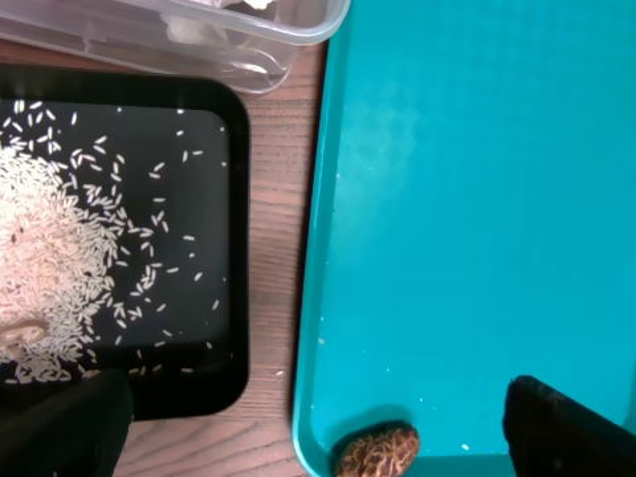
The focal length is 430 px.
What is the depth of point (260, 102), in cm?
26.9
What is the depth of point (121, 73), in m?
0.22
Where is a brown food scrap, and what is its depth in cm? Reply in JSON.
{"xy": [378, 455], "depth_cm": 28.1}
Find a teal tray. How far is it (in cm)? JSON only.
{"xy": [504, 199], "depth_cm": 31.2}
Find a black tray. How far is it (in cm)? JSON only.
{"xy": [206, 371], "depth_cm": 27.5}
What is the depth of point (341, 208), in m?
0.29
